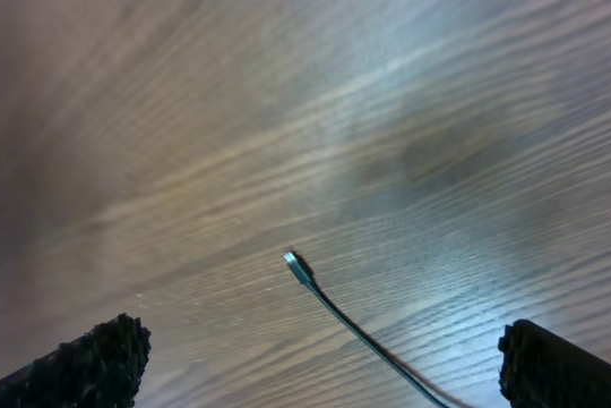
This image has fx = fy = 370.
1. Estimate the distance between the camera and the long thin black charger at pixel <300, 268>. Round it.
11 in
2. Should the end effector go left or right so it's aligned with the long thin black charger at pixel <300, 268>?
left
